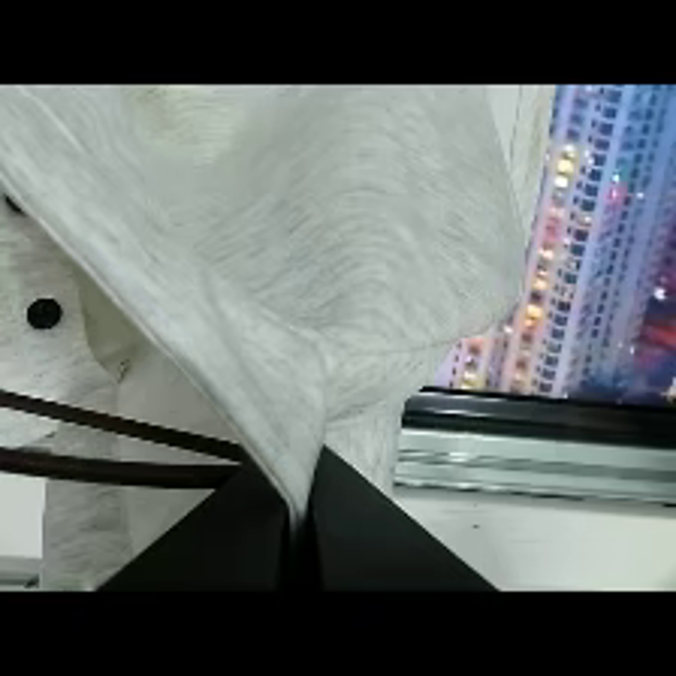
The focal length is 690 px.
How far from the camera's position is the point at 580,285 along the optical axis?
1.356ft

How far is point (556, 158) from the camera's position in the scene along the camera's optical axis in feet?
1.275

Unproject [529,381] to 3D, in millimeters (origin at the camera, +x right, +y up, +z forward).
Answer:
(148, -4, 434)

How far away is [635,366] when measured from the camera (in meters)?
0.432

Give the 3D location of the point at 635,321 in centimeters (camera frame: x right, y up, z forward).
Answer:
(20.8, 3.3, 42.2)

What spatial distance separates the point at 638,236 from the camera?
0.404 m

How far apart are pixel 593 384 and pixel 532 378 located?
39 mm

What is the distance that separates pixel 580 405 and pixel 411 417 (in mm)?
107

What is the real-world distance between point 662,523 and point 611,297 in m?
0.164

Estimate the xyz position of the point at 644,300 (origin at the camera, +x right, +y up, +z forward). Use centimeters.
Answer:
(21.1, 4.5, 41.7)

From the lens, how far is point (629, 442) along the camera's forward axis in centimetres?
44.8

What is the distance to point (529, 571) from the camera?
1.561ft

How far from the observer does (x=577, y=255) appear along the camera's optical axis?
407mm

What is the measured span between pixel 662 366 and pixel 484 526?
0.151 meters

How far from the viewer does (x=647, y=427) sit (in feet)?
1.459

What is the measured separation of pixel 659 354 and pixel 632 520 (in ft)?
0.380

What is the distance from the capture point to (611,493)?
45.8 cm

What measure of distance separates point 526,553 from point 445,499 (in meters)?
0.072
